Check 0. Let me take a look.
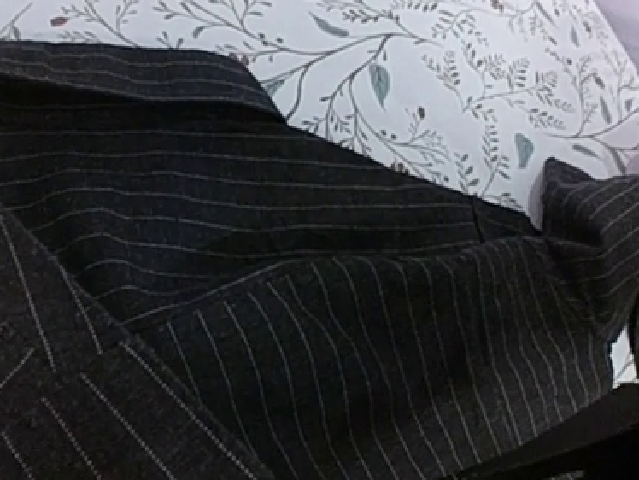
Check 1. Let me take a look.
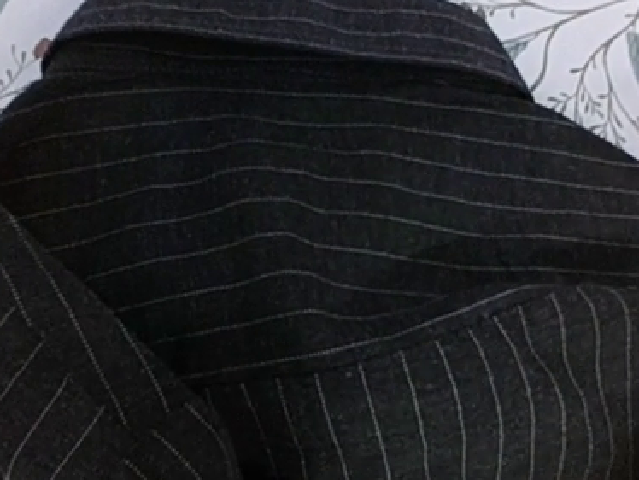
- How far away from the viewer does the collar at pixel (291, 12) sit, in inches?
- 7.2 inches.
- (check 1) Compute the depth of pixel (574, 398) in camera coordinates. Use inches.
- 6.6 inches.
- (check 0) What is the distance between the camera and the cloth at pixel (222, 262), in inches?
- 9.5 inches.
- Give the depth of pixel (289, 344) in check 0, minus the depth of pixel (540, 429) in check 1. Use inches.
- 2.0 inches.
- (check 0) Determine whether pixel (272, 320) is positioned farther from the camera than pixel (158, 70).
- No.
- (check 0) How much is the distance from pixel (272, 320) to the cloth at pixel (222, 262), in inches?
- 1.6 inches.
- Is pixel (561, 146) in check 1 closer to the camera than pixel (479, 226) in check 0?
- Yes.
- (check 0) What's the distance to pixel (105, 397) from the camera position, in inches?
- 5.6 inches.
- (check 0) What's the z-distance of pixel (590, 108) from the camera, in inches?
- 17.7 inches.
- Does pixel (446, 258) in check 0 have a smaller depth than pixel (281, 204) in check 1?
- No.
